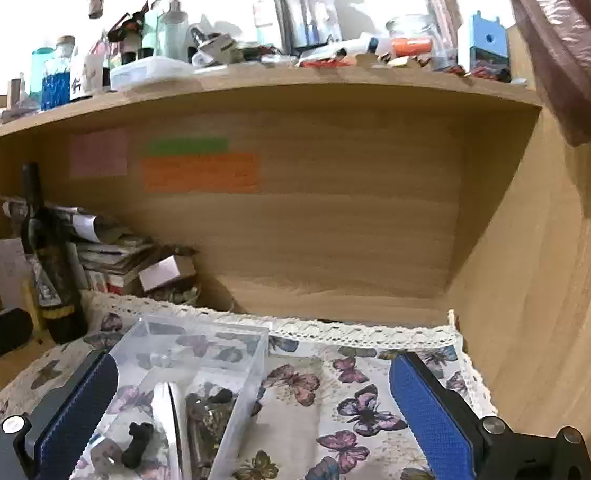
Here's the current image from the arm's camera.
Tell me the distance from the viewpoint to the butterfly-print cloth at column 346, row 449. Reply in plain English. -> Looking through the camera, the butterfly-print cloth at column 346, row 449 is about 280mm away.
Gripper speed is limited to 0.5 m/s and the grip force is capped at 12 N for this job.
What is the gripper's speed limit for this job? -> 0.5 m/s
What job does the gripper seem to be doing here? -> Possibly handling items in a container
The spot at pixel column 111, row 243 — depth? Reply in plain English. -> The distance between the camera and the spot at pixel column 111, row 243 comes out to 480mm.
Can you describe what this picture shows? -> A gripper with blue pads faces a wooden shelf unit with a clear plastic container of small items on a patterned cloth, a dark bottle and papers to the left, and assorted bottles and odds and ends on the shelf above.
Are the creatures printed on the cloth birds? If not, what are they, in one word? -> Butterflies
